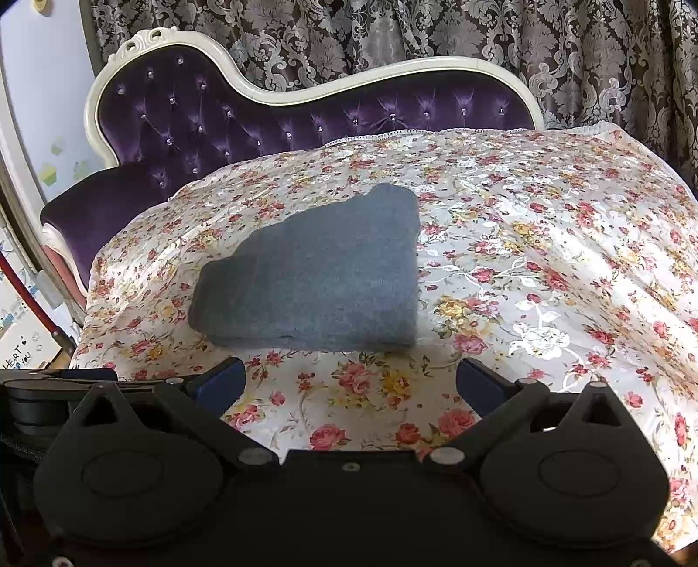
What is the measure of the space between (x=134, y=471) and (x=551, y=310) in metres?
0.27

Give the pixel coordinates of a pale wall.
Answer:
(39, 109)

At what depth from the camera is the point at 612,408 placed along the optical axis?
0.06 meters

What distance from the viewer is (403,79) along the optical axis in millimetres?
684

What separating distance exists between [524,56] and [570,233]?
0.60 meters

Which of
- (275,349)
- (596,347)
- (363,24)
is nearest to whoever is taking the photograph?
(596,347)

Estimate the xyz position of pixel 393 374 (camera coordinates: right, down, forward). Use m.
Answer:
(0.029, 0.063, 0.220)

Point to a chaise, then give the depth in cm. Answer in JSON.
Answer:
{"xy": [305, 117], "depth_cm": 77.6}

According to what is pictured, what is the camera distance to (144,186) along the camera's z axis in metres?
0.74

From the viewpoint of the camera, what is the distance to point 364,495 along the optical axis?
0.05m

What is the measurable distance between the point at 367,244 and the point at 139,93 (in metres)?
0.87

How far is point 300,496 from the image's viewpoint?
0.05 metres

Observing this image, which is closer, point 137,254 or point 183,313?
point 183,313

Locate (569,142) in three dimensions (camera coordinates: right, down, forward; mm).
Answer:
(480, -312, 553)

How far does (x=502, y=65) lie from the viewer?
0.64 m

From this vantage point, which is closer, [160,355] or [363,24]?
[160,355]

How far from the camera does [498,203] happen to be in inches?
15.81

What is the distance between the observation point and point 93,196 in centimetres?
60.4

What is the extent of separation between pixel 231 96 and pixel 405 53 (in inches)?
18.93
